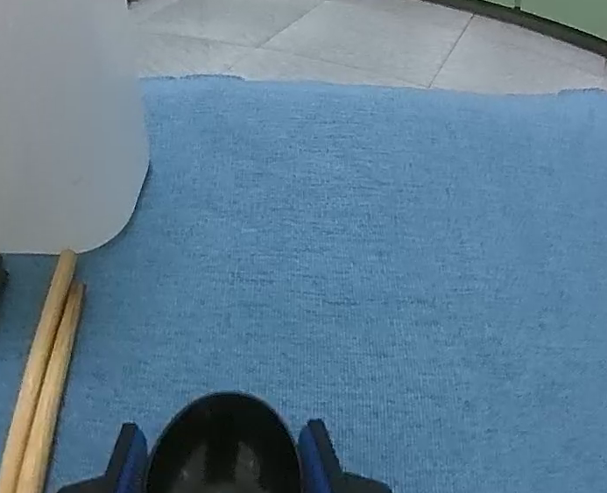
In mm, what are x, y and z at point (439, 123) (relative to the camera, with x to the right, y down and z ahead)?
(63, -57, 236)

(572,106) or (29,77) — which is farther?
(572,106)

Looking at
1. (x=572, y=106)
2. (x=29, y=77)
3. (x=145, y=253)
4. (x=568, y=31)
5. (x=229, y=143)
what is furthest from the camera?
(x=568, y=31)

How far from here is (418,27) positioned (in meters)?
1.603

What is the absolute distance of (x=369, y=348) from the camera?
15.0cm

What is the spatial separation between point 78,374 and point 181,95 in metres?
0.155

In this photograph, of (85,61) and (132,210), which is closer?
(85,61)

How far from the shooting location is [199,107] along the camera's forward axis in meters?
0.241

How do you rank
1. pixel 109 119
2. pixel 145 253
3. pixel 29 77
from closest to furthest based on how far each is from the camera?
pixel 29 77 → pixel 109 119 → pixel 145 253

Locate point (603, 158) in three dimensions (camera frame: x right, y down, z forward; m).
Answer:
(0.146, -0.046, 0.228)

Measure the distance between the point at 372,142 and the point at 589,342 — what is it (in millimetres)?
118

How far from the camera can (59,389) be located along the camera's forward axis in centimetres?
12.9

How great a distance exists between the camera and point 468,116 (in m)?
0.243

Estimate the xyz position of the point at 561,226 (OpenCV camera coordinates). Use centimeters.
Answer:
(10.0, -1.0, 19.1)

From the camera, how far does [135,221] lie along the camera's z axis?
0.186m

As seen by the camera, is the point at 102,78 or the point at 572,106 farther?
the point at 572,106

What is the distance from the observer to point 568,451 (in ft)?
0.418

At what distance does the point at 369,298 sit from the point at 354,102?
4.58 inches

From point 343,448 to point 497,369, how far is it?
2.04 inches

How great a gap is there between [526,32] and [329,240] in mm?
1831

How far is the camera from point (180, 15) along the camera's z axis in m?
1.684

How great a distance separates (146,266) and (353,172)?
87 mm

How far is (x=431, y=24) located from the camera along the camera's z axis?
1.628 metres
